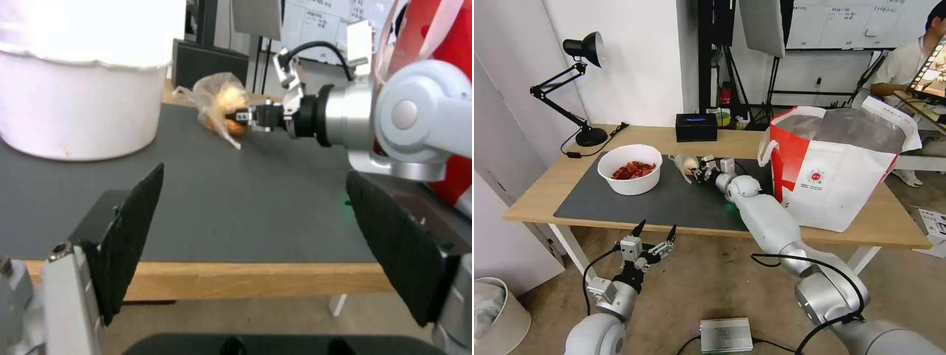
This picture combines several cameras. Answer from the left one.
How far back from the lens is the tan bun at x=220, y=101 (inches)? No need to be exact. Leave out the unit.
16
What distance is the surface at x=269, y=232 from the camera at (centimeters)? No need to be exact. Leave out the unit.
24
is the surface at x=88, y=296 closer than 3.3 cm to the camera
no
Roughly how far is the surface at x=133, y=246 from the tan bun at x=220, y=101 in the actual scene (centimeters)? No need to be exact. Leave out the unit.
33
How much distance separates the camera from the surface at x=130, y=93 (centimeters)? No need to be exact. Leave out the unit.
27
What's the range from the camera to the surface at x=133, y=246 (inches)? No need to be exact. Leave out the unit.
4
